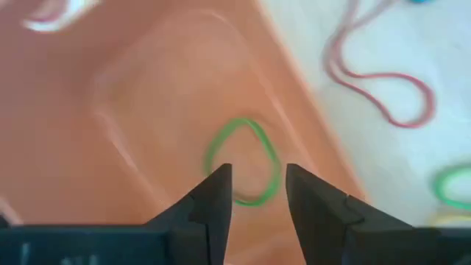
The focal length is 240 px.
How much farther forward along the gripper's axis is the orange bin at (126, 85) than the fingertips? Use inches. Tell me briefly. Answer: Around 3 inches forward.
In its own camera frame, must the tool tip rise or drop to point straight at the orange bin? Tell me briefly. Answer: Up in the wrist-cam view.
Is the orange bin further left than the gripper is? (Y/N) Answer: Y.
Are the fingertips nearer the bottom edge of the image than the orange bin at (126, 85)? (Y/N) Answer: Y.
